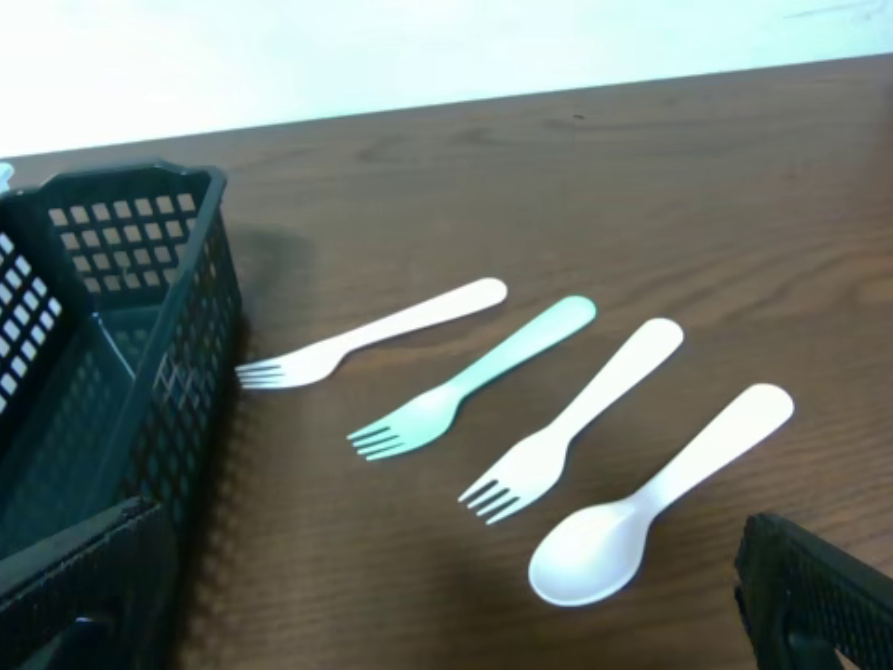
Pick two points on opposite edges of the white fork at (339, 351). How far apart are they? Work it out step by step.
Real size ~ 16.0 cm
Edge pixels: (242, 387), (506, 291)
Size in the image = sqrt((506 - 242)**2 + (387 - 291)**2) = 281 px
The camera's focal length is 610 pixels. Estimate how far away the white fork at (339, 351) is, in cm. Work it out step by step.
Distance from the camera = focal length * real size / size in the image = 610 * 16.0 / 281 = 34.7 cm
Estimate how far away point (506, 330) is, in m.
0.341
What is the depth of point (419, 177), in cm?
48.0
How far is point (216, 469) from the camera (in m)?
0.284
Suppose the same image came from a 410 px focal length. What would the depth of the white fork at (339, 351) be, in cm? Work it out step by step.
Distance from the camera = focal length * real size / size in the image = 410 * 16.0 / 281 = 23.3 cm
